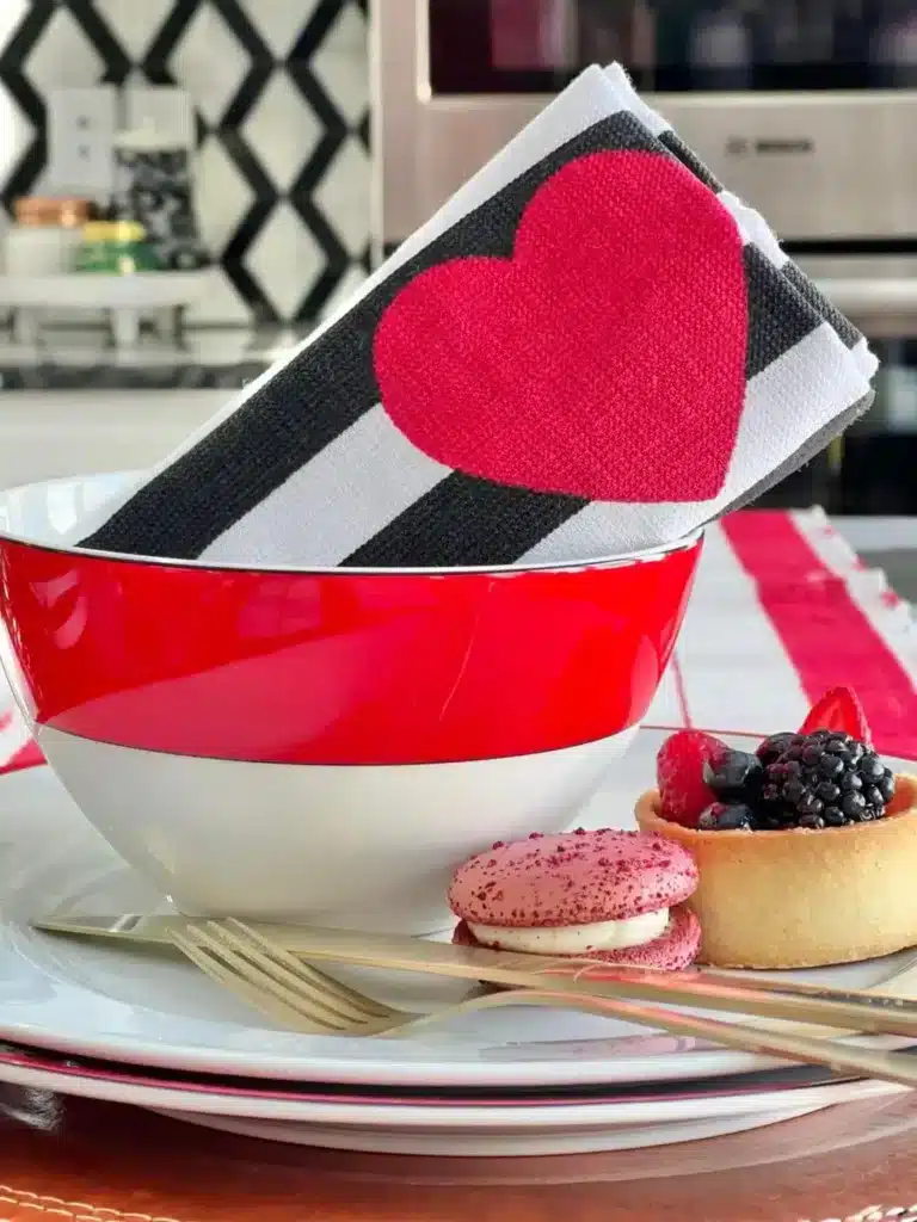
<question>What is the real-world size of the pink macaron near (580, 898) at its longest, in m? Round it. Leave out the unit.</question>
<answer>0.04</answer>
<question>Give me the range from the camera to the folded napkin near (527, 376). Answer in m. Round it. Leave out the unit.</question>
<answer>0.57</answer>
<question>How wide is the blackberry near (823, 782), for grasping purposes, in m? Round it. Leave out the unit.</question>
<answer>0.03</answer>
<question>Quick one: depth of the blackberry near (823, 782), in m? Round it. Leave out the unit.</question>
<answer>0.58</answer>
